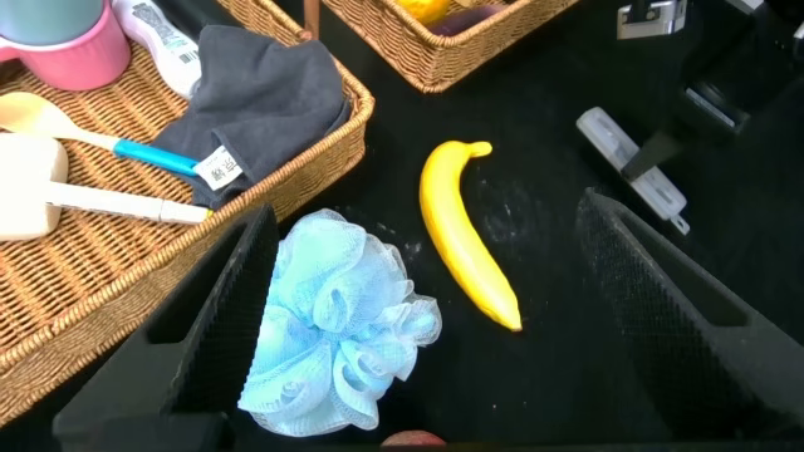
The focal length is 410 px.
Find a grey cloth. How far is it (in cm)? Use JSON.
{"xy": [269, 104], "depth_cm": 33.8}
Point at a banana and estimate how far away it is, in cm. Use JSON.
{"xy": [472, 268], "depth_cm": 33.3}
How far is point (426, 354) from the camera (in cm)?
32.3
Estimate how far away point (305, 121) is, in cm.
32.3
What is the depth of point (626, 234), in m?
0.10
